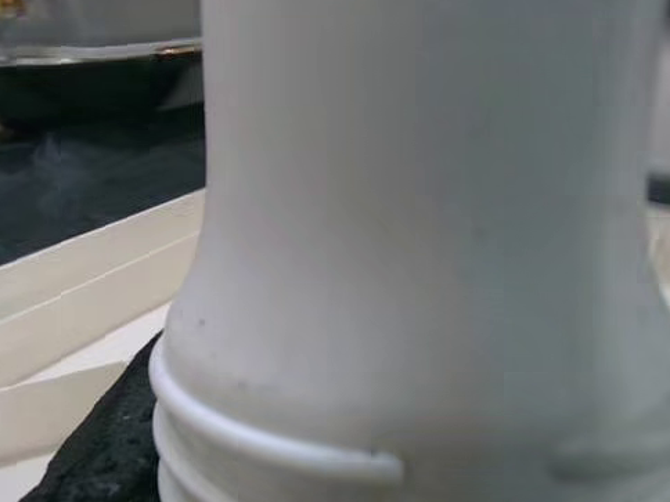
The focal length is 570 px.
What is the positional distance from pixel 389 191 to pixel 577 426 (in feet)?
0.110

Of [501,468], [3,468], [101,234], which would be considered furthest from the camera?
[101,234]

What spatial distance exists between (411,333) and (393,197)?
1.6 centimetres

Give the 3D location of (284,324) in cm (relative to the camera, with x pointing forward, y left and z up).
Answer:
(6.5, 0.6, -0.8)

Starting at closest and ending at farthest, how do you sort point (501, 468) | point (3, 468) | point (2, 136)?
point (501, 468), point (3, 468), point (2, 136)

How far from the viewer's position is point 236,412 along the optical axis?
61 mm

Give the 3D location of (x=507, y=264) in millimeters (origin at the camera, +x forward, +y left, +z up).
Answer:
(67, -20, -2)

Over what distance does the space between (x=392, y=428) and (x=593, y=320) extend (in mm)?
30

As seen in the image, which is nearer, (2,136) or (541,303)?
(541,303)

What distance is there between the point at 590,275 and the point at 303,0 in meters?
0.048

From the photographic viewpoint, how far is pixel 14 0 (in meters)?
0.712

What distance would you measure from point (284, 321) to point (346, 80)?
2.8cm

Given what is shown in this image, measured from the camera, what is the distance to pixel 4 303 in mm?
290

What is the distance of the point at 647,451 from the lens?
0.210 ft

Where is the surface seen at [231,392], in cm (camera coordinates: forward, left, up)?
(6.2, 1.1, -1.5)

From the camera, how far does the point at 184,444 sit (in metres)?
0.062

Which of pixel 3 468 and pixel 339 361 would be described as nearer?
pixel 339 361

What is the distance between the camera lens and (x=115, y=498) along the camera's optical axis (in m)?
0.061

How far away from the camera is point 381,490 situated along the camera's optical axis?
0.057 m

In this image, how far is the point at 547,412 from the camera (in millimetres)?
63

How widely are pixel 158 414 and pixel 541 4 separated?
6.4 cm

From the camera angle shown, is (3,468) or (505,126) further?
(3,468)

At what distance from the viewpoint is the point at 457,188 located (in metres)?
0.066
